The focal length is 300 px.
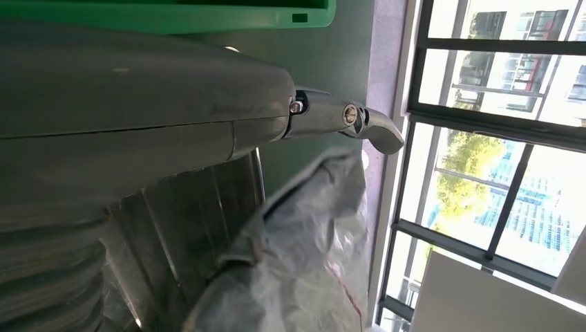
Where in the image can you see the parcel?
(305, 256)

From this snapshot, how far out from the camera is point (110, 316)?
0.804 ft
